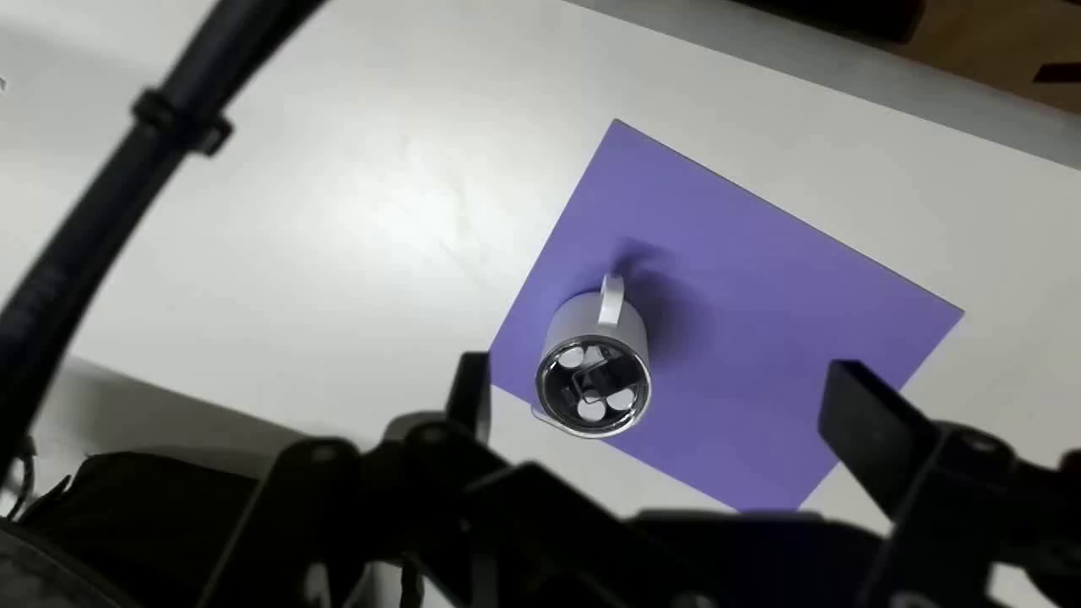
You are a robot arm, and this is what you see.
Operator: Quick check: width of the cup located at (x=594, y=385)?
[A] 12.1 inches [B] 1.5 inches [C] 6.0 inches [D] 3.0 inches
Robot: D
Operator: I'm curious how long the cup located at (x=594, y=385) is.
[A] 21.0 inches [B] 4.9 inches [C] 10.2 inches
Robot: B
